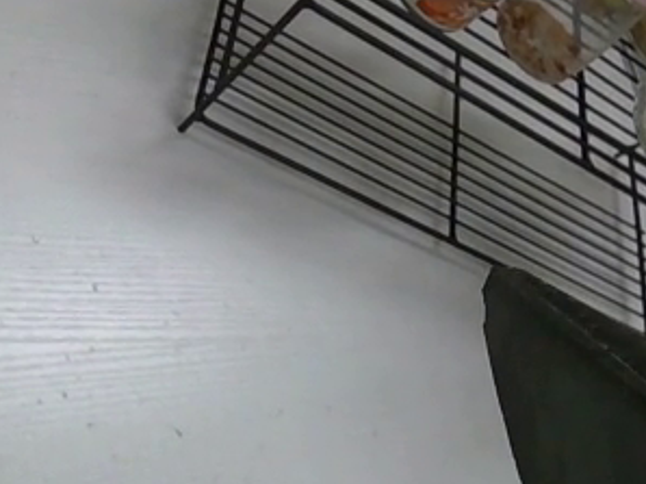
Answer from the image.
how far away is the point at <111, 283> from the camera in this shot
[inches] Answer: 18.2
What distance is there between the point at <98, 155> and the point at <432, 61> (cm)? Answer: 32.4
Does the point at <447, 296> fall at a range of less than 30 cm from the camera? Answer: nope
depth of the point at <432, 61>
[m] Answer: 0.701
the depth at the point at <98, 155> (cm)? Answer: 48.6
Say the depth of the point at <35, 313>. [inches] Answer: 16.9
